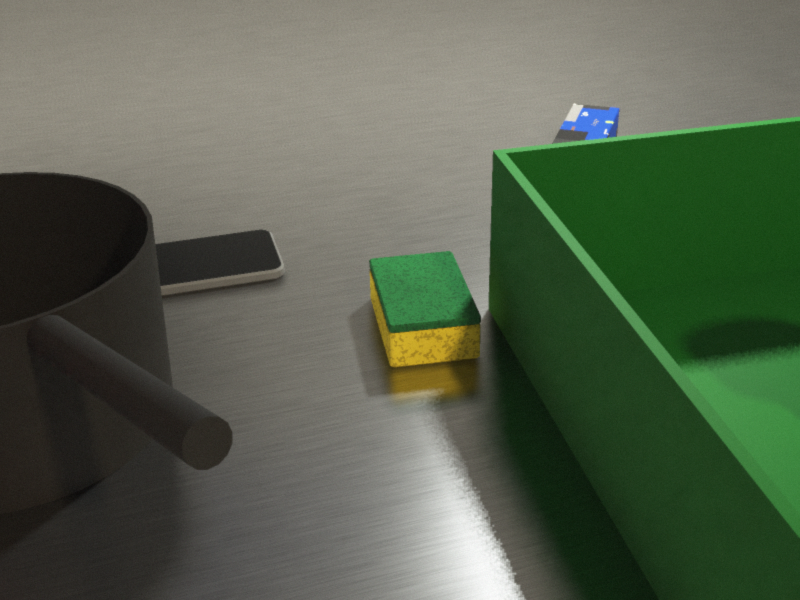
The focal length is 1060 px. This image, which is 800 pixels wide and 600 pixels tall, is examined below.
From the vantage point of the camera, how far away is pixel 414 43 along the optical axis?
1.275 m

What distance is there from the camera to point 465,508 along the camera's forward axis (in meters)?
0.572

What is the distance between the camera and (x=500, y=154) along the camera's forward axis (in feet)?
2.233

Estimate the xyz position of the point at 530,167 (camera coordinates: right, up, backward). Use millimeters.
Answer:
(85, 86, -692)

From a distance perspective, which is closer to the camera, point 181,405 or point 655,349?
point 181,405

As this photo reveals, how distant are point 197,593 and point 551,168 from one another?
13.79 inches

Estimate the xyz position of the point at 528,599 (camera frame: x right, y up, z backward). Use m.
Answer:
(0.062, -0.145, -0.516)

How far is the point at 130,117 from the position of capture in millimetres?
1081

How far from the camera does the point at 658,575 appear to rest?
0.511 meters

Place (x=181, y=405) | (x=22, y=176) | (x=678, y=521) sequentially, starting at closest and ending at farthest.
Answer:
(x=181, y=405) < (x=678, y=521) < (x=22, y=176)

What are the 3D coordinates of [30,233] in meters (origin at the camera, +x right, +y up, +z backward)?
(-0.244, 0.044, -0.700)

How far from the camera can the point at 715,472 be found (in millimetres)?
438

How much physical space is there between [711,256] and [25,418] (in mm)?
477

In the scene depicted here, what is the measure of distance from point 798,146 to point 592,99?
391 mm

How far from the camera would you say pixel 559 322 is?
603 millimetres

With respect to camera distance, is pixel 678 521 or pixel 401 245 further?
pixel 401 245

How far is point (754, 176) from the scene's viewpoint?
0.736 meters

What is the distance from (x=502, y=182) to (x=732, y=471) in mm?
298

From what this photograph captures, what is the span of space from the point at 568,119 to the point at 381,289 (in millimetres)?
331

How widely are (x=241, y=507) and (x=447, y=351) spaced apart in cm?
17.9

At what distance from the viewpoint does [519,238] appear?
65.6cm

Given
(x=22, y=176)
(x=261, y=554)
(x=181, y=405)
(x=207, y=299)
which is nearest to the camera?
(x=181, y=405)

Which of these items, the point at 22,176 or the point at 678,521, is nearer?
the point at 678,521
